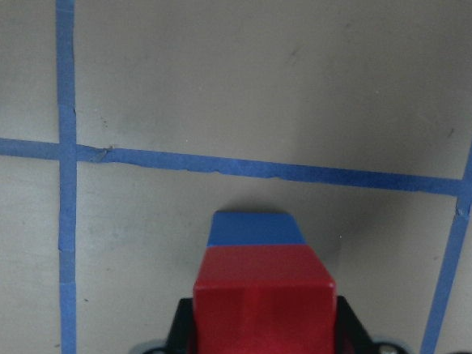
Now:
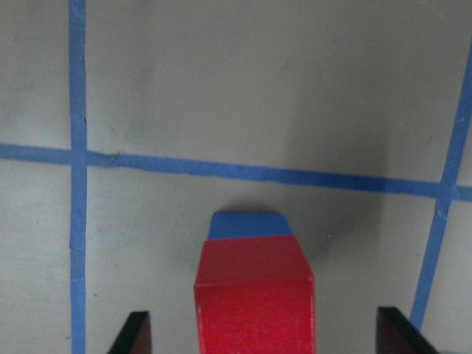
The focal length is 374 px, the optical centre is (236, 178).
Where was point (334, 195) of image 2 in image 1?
[346, 193]
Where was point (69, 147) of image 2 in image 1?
[57, 141]
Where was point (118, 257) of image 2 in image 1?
[111, 260]
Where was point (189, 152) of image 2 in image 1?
[188, 146]
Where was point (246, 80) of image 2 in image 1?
[250, 67]
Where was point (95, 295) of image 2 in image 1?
[86, 300]
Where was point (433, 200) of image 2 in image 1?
[454, 198]
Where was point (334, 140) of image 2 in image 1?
[347, 133]
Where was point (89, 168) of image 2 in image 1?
[79, 163]
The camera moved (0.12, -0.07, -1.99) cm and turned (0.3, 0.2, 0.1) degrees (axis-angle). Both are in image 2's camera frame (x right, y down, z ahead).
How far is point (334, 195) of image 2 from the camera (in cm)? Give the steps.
Same point in image 1: (346, 193)
Lens distortion: small
With the camera's turn undone = (346, 193) rotated by (-0.3, -0.2, -0.1) degrees = (345, 195)
Disparity in x = 345 - 334 = 11 px
Pixels from centre = 345 - 236 = 109 px
Depth = (focal length * move right - pixels from centre * move ahead) / disparity = (374 * 0.12 - 109 * (-1.99)) / 11 = (44.88 - (-216.91)) / 11 = 261.79 / 11 = 23.8 cm
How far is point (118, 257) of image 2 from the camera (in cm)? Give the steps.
Same point in image 1: (111, 260)
Lens distortion: small
With the camera's turn undone = (111, 260) rotated by (-0.3, -0.2, -0.1) degrees = (110, 262)
Disparity in x = 110 - 118 = -8 px, too small to triangulate
Estimated depth ~ 25.3 cm
